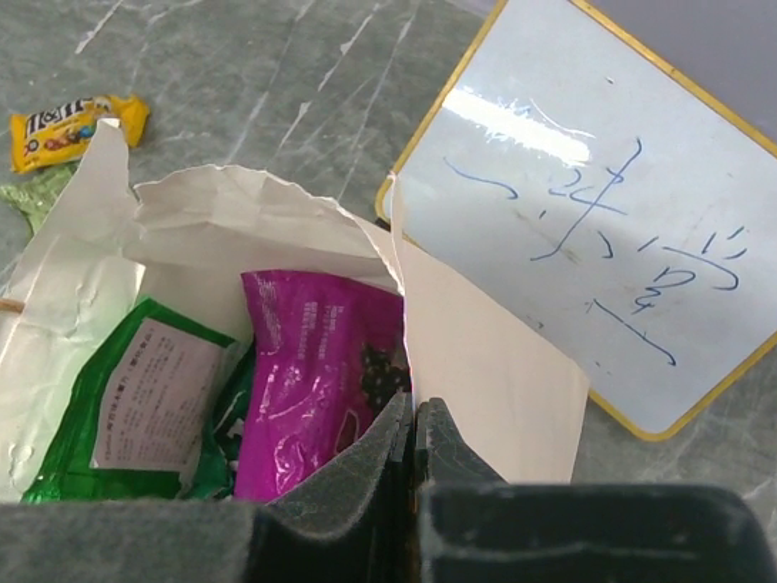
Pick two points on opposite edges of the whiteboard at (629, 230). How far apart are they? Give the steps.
Actual span ~ 29.6 cm
Opposite edges: (445, 89), (774, 342)
Span in pixels = sqrt((774 - 445)**2 + (342 - 89)**2) = 415 px
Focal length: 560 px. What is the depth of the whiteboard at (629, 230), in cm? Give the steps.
Depth = focal length * actual span / span in pixels = 560 * 29.6 / 415 = 39.9 cm
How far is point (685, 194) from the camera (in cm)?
38.0
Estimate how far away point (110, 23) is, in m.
0.537
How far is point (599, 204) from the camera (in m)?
0.400
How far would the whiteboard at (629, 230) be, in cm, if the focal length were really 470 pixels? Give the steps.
Depth = focal length * actual span / span in pixels = 470 * 29.6 / 415 = 33.5 cm
